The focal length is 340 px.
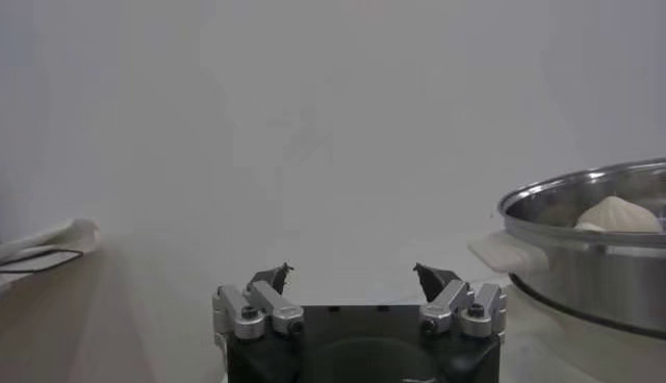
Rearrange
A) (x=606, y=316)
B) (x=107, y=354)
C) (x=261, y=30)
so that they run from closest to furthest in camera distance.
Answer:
(x=606, y=316), (x=261, y=30), (x=107, y=354)

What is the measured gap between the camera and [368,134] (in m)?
0.660

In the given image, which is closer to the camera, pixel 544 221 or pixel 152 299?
pixel 544 221

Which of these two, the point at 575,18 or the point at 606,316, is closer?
the point at 606,316

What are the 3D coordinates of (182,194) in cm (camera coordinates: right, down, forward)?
(-28.9, 0.2, 64.9)

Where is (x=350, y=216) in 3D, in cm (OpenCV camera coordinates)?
(3.1, 4.8, 68.0)

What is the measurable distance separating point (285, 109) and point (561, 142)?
55.7cm

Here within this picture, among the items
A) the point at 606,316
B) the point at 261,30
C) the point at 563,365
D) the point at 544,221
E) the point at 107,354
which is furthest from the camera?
the point at 107,354

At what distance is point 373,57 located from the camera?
640 millimetres

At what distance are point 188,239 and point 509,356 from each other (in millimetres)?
576

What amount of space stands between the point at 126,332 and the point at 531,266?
740mm

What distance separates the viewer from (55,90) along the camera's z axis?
0.608 meters

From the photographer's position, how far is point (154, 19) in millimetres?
605

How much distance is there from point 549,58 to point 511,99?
10.7 cm

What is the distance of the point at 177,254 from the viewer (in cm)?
66.6

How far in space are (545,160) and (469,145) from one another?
16.6cm

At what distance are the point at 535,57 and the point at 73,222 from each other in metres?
0.899

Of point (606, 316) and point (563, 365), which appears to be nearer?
point (606, 316)

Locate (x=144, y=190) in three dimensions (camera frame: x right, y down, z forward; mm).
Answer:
(-360, -4, 643)

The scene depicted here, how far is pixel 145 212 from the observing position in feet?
2.128

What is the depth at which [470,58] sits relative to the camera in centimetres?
65.3

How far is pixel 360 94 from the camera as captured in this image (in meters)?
0.648

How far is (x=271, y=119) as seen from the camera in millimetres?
643
